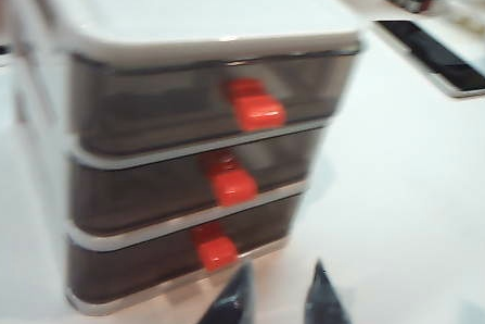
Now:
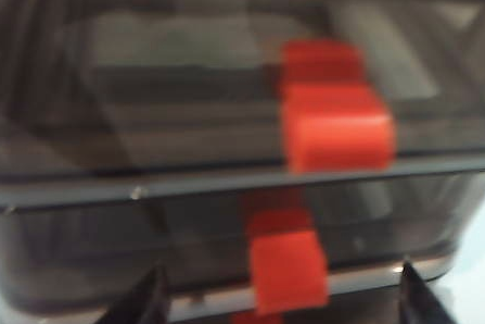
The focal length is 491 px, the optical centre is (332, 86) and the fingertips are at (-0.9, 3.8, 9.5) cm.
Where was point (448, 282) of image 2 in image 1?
[308, 200]
